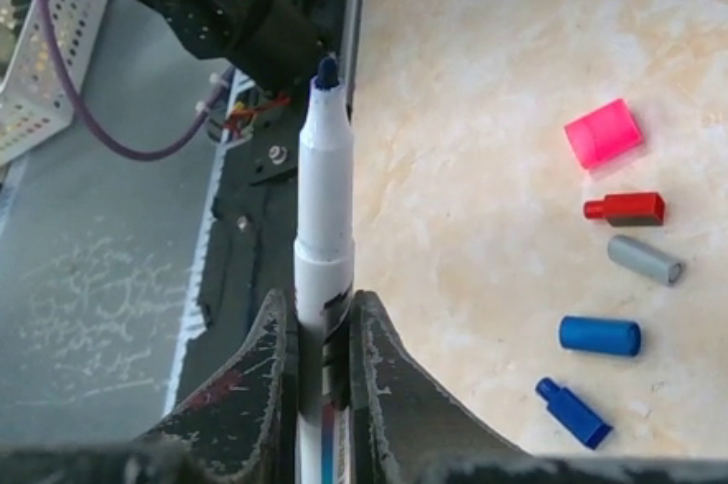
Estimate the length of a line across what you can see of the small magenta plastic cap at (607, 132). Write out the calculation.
True size ≈ 3.0 cm
Edge pixels: (574, 149), (633, 120)
Size in the image = √((633 - 574)² + (149 - 120)²) = 66 px
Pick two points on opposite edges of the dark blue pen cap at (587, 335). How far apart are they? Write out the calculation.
True size ≈ 3.3 cm
Edge pixels: (558, 333), (639, 339)
Size in the image = √((639 - 558)² + (339 - 333)²) = 81 px
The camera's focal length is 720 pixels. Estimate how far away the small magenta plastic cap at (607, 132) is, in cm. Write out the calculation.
Distance = focal length · true size / size in the image = 720 · 3.0 / 66 = 32.7 cm
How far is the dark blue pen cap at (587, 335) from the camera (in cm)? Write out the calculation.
Distance = focal length · true size / size in the image = 720 · 3.3 / 81 = 29.3 cm
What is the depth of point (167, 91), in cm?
66.6
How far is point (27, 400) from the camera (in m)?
0.575
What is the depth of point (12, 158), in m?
0.827
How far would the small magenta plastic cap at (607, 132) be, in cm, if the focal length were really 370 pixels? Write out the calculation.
Distance = focal length · true size / size in the image = 370 · 3.0 / 66 = 16.8 cm
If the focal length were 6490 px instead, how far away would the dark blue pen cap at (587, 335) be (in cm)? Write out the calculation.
Distance = focal length · true size / size in the image = 6490 · 3.3 / 81 = 264.4 cm
